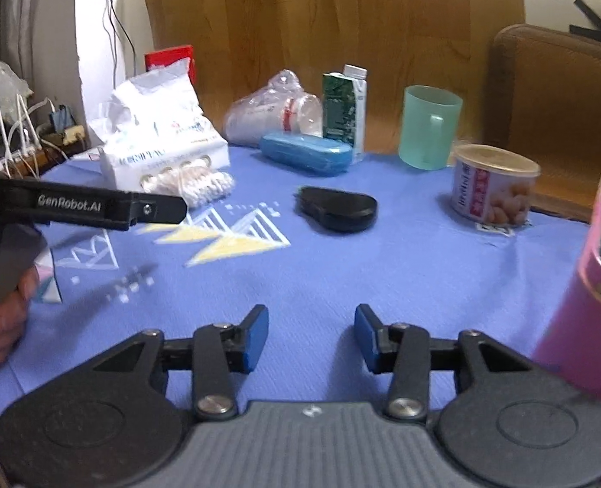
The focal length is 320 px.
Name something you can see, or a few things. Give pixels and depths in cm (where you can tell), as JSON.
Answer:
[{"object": "tissue pack", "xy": [162, 135], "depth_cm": 34.8}, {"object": "pink box", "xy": [599, 324]}]

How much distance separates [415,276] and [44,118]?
0.951 metres

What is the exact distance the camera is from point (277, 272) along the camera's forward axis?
0.691ft

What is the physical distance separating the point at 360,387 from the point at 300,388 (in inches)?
1.05

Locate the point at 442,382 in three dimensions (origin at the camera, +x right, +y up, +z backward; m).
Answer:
(0.058, -0.058, -0.115)

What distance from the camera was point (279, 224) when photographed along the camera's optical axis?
267 mm

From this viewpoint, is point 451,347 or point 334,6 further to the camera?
point 334,6

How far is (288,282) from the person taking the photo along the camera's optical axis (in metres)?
0.200

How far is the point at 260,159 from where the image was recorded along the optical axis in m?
0.431

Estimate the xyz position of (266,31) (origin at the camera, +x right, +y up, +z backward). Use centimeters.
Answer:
(-6.5, 38.9, -50.0)

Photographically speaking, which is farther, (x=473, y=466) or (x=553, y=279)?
(x=553, y=279)

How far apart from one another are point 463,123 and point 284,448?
0.510m

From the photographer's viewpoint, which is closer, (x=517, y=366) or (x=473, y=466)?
(x=473, y=466)

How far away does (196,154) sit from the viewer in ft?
1.206

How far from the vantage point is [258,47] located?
525 mm

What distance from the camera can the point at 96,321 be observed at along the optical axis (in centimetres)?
17.2

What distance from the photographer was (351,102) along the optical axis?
0.369 m

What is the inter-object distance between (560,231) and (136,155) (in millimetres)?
435
